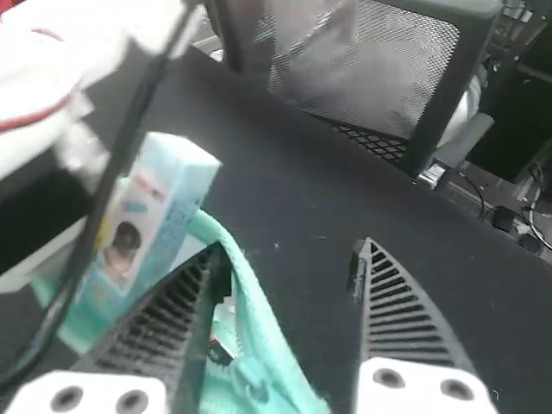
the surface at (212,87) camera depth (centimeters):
51.3
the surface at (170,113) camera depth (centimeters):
47.2
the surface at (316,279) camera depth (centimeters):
34.5
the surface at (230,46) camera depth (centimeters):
64.5
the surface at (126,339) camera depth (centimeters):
8.9
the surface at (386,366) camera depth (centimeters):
7.9
